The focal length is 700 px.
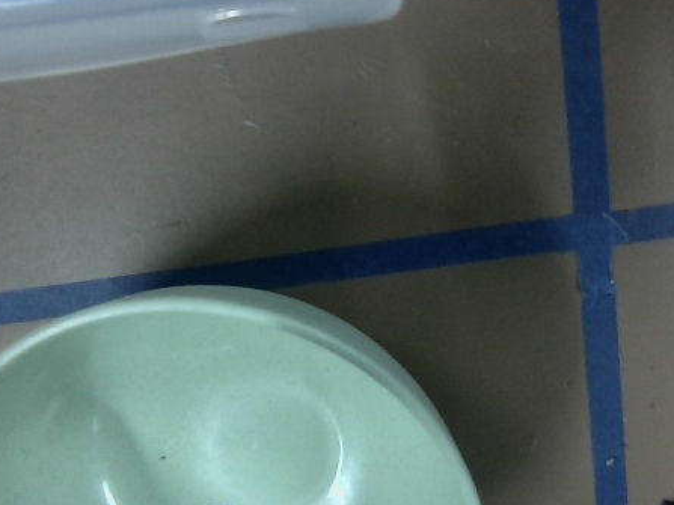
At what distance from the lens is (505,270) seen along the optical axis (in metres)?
0.196

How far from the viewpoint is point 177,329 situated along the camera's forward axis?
198 mm

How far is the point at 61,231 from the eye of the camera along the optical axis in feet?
0.682

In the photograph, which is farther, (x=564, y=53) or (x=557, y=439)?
(x=557, y=439)

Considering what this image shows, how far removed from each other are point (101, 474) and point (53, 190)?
0.085 metres

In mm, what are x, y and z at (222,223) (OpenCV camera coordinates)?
(-32, -8, 202)

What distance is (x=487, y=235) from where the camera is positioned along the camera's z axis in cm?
19.4

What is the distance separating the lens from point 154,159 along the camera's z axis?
0.652 ft

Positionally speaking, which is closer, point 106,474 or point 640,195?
point 640,195

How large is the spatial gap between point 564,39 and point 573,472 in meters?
0.128

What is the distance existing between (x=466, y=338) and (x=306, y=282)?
4.9 cm

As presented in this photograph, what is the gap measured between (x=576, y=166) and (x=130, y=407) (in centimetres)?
14.7

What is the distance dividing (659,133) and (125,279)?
0.508ft

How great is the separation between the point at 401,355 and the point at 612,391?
64 millimetres

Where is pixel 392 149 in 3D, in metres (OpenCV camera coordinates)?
(0.015, -0.028, 0.191)

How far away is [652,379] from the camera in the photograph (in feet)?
0.654

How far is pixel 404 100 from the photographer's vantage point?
187 millimetres

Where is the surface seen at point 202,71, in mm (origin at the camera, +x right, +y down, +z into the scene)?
(-35, -48, 191)

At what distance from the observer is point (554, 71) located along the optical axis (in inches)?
7.10

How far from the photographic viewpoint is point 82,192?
0.669 ft

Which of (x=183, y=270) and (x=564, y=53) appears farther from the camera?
(x=183, y=270)
